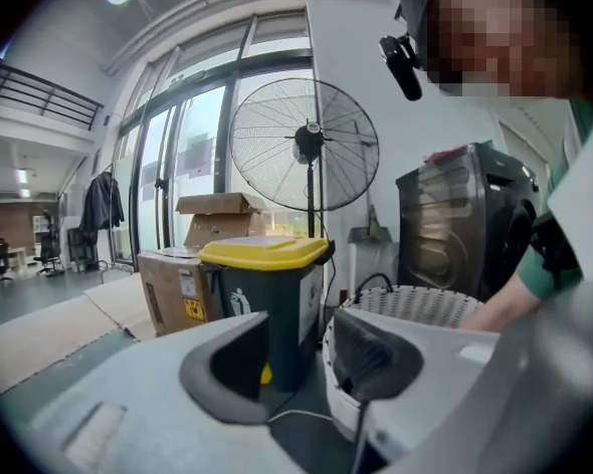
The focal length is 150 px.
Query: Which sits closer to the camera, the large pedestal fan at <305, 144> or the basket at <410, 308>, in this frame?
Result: basket
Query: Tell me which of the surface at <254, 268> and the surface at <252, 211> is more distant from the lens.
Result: surface at <252, 211>
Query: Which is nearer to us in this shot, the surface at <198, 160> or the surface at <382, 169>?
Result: surface at <382, 169>
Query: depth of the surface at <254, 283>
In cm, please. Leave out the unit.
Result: 35.2
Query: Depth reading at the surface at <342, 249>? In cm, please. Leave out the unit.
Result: 98.6
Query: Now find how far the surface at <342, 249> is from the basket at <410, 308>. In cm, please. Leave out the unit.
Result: 63.2
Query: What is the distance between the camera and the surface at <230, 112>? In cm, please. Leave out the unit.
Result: 125.5
